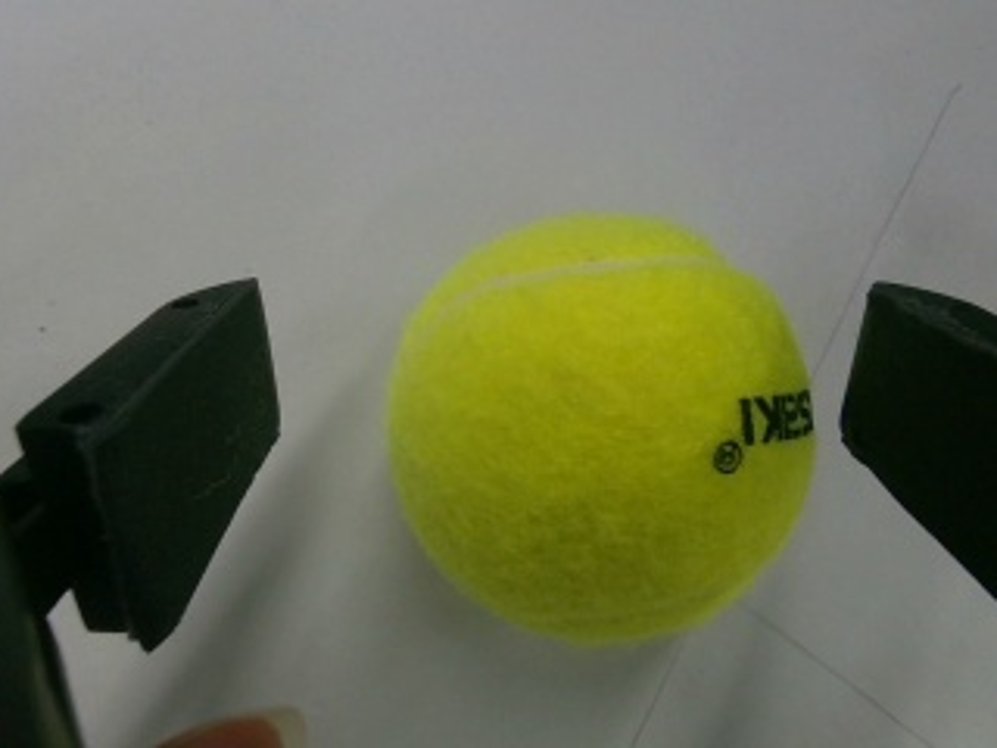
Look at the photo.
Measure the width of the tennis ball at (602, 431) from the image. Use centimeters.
5.7
